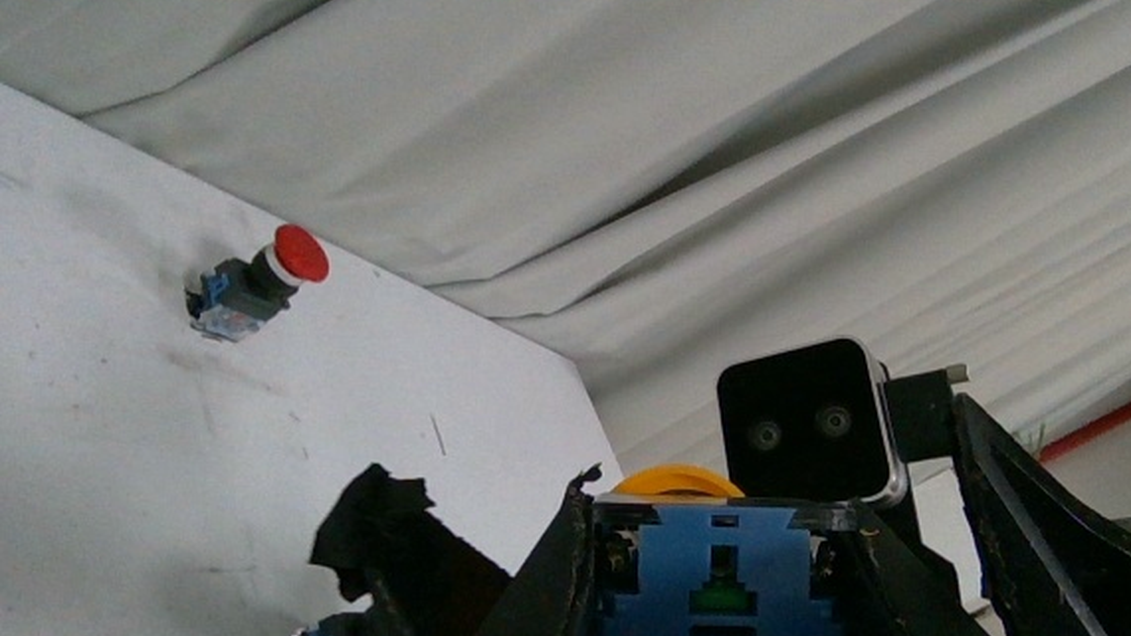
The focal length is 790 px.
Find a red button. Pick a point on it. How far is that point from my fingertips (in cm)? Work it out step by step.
Where the fingertips would meet: pixel (703, 496), depth ≈ 10.2 cm
Red button: pixel (302, 254), depth ≈ 45.1 cm
Ahead = object depth - fingertip depth = 45.1 - 10.2 = 34.9 cm
Right of the fingertips ≈ -19.9 cm
Down from the fingertips ≈ -6.5 cm
Total distance = sqrt(ahead^2 + right^2 + down^2) = sqrt(34.9^2 + (-19.9)^2 + (-6.5)^2) = 40.7 cm
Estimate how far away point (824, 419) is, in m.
0.189
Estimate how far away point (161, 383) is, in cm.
41.1
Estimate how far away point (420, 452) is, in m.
0.595
